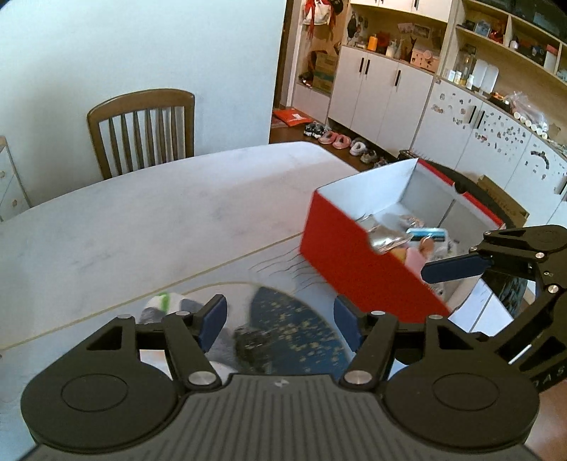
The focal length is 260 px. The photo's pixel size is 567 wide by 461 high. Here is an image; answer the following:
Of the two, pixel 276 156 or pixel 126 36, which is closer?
pixel 276 156

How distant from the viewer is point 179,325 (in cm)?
9.1

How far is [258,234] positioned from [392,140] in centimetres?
201.7

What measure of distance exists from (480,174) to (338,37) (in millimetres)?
1964

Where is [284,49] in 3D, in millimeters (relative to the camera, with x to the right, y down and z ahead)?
(44, -2130, 2486)

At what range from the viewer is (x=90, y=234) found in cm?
34.8

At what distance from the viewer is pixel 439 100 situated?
1.493 m

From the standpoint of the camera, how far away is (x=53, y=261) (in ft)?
0.978

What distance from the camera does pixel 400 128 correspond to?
1872mm

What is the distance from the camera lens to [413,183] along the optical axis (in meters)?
0.470

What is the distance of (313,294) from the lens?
33.5 cm

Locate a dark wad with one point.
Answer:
[253, 346]

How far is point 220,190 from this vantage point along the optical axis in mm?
465

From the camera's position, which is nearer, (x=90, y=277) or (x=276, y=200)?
(x=90, y=277)

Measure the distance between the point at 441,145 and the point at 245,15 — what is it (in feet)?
5.162

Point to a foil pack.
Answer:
(386, 241)

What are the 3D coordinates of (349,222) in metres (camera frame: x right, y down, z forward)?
(0.074, -0.015, 0.283)

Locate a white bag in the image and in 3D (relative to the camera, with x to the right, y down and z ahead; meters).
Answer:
(161,305), at (-0.122, 0.071, 0.247)

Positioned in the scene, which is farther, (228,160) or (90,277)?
(228,160)

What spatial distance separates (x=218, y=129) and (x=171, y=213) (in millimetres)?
921

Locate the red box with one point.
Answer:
(358, 262)
